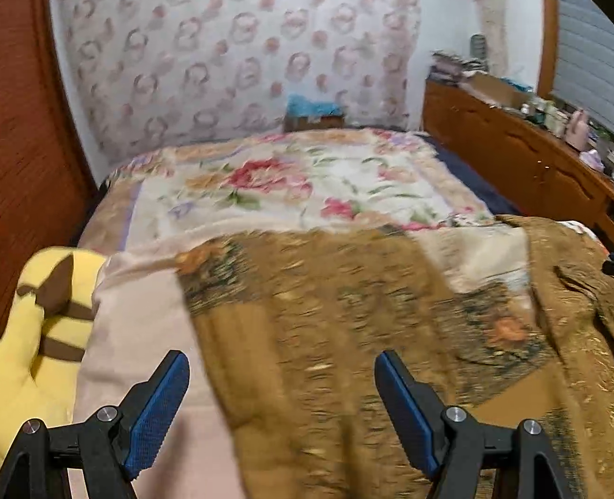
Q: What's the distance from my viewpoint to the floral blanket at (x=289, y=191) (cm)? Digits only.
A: 81.8
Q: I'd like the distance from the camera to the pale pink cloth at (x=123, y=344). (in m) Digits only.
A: 0.145
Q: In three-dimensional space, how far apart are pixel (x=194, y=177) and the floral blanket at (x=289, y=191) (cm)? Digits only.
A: 34.2
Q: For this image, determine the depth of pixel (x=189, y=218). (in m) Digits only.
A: 0.723
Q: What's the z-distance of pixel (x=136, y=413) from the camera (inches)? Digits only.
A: 2.5
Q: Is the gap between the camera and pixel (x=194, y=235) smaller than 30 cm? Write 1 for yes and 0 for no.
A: 1
